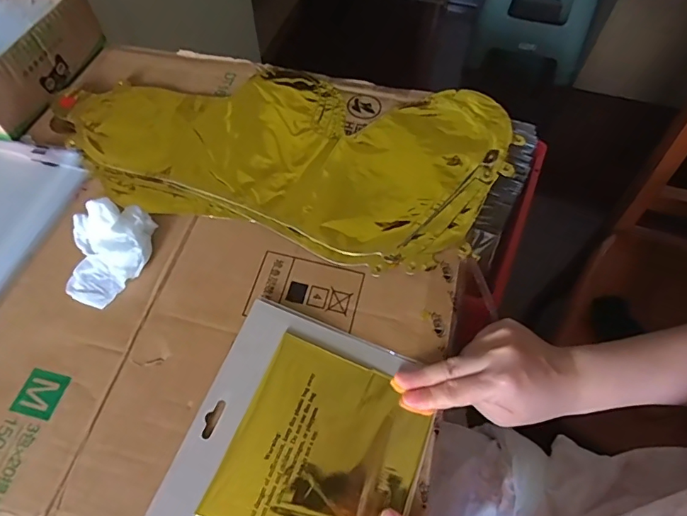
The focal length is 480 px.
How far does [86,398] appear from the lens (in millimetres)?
360

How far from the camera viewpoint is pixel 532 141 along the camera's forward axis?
830mm

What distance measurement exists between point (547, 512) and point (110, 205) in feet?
1.519

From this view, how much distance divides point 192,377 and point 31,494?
126 mm

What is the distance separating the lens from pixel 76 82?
545 mm

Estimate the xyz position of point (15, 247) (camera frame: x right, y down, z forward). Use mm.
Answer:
(-301, -10, 438)

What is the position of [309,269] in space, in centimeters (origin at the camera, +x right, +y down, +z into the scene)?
(-3.0, 1.0, 42.3)

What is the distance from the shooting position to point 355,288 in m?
0.415

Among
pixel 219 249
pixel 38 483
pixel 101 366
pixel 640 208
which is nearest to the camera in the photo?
pixel 38 483

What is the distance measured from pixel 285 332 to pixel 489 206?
0.519m

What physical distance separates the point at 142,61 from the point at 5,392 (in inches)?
15.55

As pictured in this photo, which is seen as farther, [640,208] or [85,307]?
[640,208]

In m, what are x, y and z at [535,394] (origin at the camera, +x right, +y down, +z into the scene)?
(0.139, 0.099, 0.347)

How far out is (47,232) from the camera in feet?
1.452

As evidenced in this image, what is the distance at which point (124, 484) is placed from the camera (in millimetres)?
330

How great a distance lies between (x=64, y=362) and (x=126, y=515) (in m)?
0.128

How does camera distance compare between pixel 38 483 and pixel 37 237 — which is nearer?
pixel 38 483

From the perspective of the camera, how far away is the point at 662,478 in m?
0.424

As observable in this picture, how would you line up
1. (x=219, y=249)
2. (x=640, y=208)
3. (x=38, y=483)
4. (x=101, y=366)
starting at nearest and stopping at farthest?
1. (x=38, y=483)
2. (x=101, y=366)
3. (x=219, y=249)
4. (x=640, y=208)

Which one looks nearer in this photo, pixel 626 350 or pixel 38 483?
pixel 38 483

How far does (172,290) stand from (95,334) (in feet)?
0.221

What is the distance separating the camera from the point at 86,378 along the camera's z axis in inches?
14.46

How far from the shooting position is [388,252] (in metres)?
0.430
